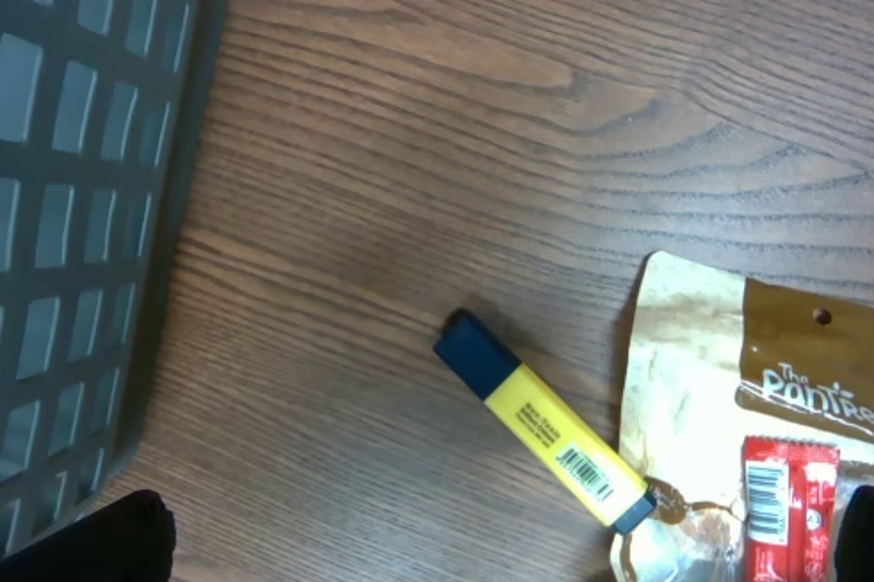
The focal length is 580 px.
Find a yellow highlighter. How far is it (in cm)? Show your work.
Location: (590, 468)
Edge pixels: (448, 326), (641, 519)
Span in the image = √((641 − 448)² + (519 − 326)²) = 273 px
Real span ≈ 12.0 cm
Depth = focal length × real span / span in the image = 580 × 12.0 / 273 = 25.5 cm
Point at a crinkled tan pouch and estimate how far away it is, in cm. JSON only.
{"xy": [764, 358], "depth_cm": 23.1}
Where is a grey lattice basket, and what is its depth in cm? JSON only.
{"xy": [59, 82], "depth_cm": 16.0}
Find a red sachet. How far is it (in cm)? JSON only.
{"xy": [791, 468], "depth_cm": 23.1}
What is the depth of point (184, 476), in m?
0.292
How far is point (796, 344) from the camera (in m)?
0.236
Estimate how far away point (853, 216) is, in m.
0.247
